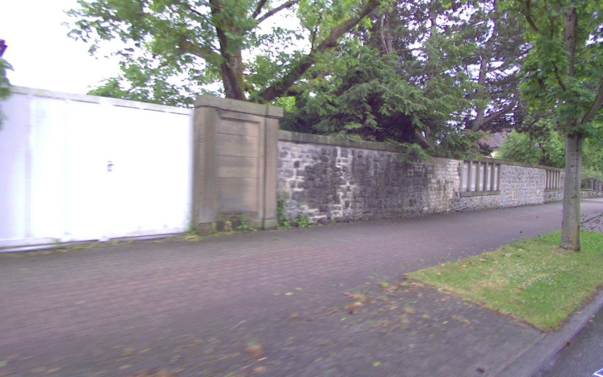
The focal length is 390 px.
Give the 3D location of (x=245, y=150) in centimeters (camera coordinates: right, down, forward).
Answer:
(-111, -72, 764)

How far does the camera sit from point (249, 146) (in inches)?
304

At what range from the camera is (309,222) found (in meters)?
9.01

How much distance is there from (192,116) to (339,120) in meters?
5.64

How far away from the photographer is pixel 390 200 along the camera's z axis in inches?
448

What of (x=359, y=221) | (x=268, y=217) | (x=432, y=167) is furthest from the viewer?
(x=432, y=167)

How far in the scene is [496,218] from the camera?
12.8 metres

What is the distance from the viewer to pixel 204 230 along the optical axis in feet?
22.7

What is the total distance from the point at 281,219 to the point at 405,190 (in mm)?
5072

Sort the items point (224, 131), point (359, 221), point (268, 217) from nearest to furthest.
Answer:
point (224, 131)
point (268, 217)
point (359, 221)

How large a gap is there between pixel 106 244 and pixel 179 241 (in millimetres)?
1161

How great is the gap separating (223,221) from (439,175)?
29.5 feet

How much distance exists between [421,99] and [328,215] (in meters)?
5.15

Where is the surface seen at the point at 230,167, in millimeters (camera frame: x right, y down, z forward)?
(-1369, -381, 7439)

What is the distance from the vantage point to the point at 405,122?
1398 centimetres

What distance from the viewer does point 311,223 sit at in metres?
9.06

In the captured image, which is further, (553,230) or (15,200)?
(553,230)

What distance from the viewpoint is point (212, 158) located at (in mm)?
7031

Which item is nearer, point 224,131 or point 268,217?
point 224,131

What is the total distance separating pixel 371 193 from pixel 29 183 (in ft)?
25.5

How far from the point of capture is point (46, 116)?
5578 mm

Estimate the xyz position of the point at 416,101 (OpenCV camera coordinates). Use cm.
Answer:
(349, -253, 1184)

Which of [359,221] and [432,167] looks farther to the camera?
[432,167]
